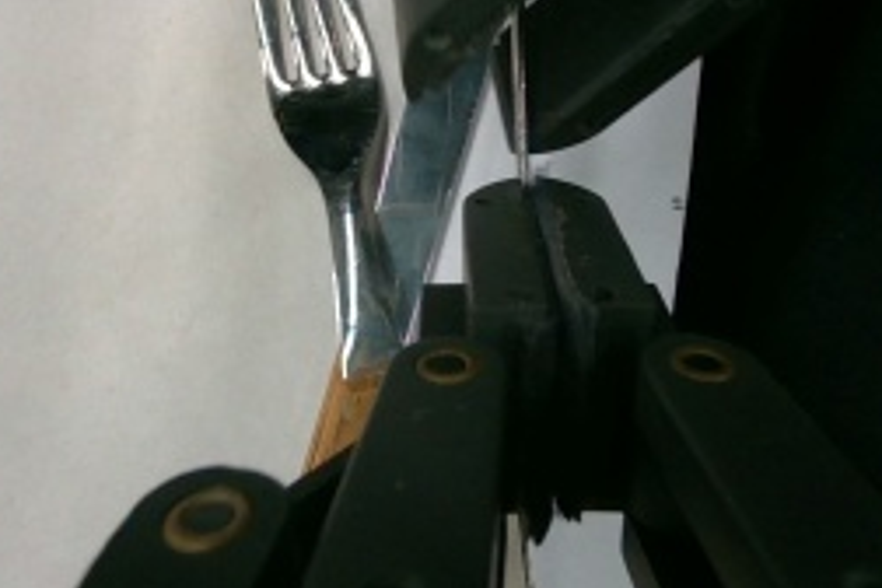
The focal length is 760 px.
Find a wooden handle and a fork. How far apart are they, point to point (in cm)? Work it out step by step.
Wooden handle: pixel (348, 400), depth ≈ 14.6 cm
Fork: pixel (323, 89), depth ≈ 16.6 cm
Difference across the image ≈ 6.3 cm
Depth difference = 16.6 − 14.6 = 2.0 cm
Total distance = √(difference across the image² + depth difference²) = √(6.3² + 2.0²) = 6.6 cm
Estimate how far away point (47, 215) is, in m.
0.161
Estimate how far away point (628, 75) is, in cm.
10.3
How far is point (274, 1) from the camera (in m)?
0.168
